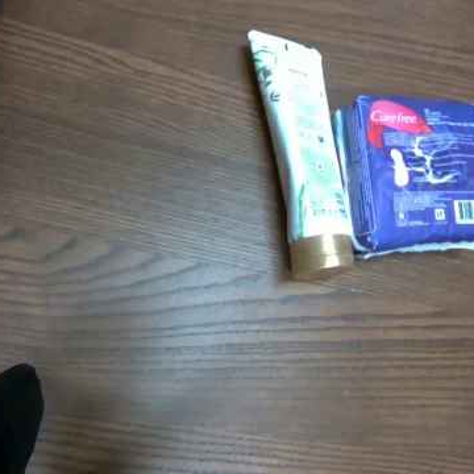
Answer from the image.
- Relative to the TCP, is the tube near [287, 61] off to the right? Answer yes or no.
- yes
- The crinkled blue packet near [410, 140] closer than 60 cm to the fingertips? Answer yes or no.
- yes
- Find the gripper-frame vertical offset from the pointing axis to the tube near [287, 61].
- 4.8 cm up
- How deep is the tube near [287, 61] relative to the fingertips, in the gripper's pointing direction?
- 31.7 cm
